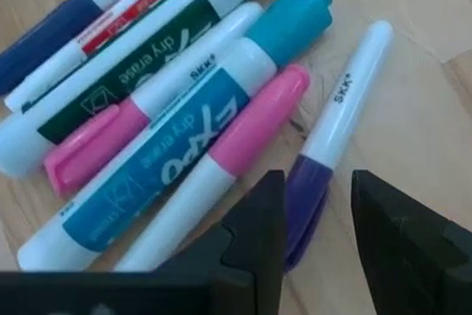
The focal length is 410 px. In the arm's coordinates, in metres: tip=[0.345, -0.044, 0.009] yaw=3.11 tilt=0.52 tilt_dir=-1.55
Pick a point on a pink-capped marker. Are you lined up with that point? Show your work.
Pink-capped marker: at (225, 162)
Going straight down, the gripper lands at: (316, 181)
Error right in the image ≈ -0.027 m
Error up in the image ≈ 0.006 m
Image right, in the arm's axes = (cos(yaw), sin(yaw)) = (cos(3.11), sin(3.11)) = (-1.000, 0.032)
Image up, in the arm's axes = (-sin(yaw), cos(yaw)) = (-0.032, -1.000)
Move = error right × image right + error up × image up = -0.027 × (-1.000, 0.032) + 0.006 × (-0.032, -1.000) = (0.027, -0.007) m
New position = tip + move = (0.345, -0.044) + (0.027, -0.007) = (0.372, -0.051) m
Length of the move = √(0.027² + (-0.007)²) = 0.028 m
Lined up (within 0.02 m)? 0.028 ≥ 0.02, so no
